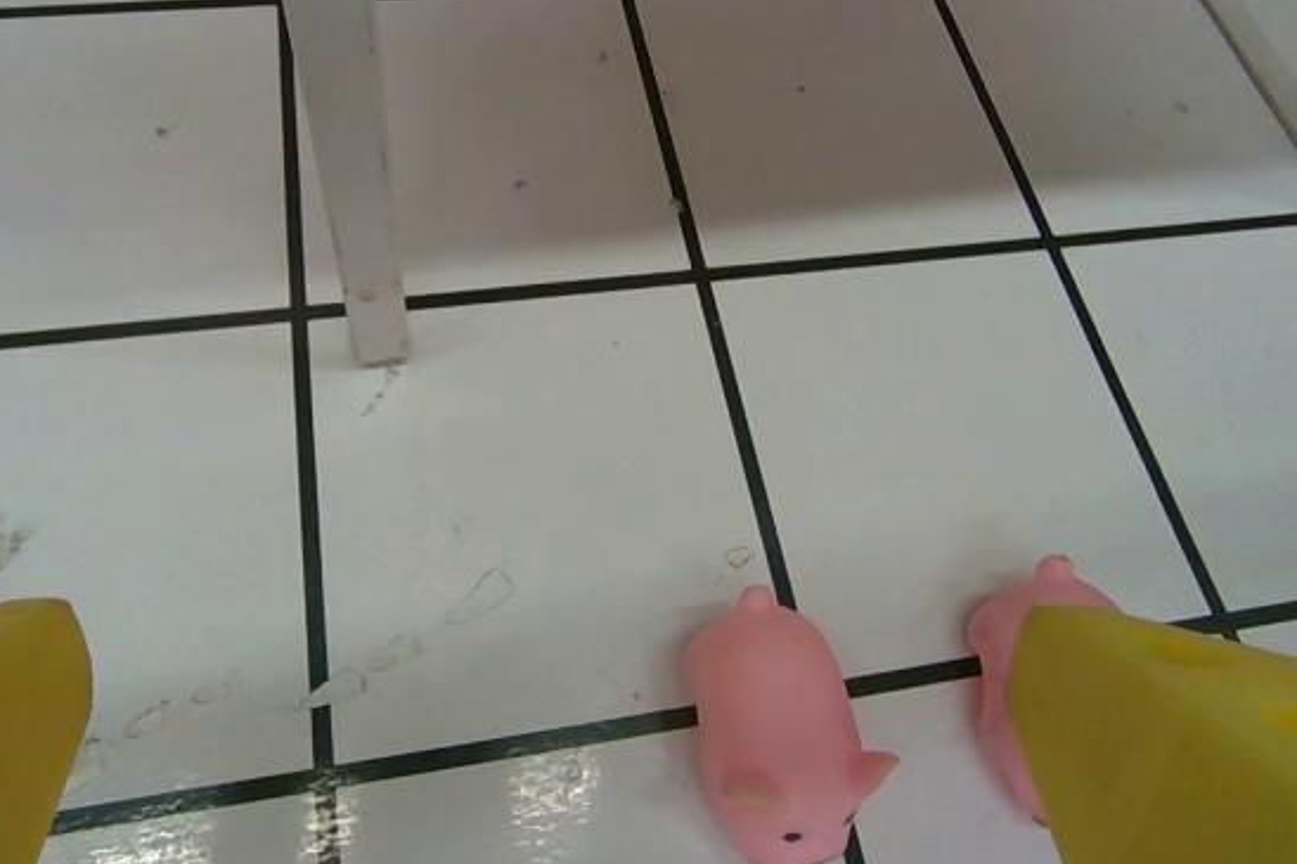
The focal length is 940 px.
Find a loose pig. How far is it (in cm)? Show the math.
Location: (782, 730)
Edges: (701, 777), (844, 693)
Size in pixels = √((844 - 701)² + (777 - 693)²) = 166 px
Physical size ≈ 3.1 cm
Depth = focal length · physical size / size in pixels = 940 · 3.1 / 166 = 17.6 cm
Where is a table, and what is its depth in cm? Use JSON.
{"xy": [327, 20], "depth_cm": 12.3}
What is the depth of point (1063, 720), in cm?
8.5
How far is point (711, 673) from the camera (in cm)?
17.6
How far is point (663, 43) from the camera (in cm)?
27.2
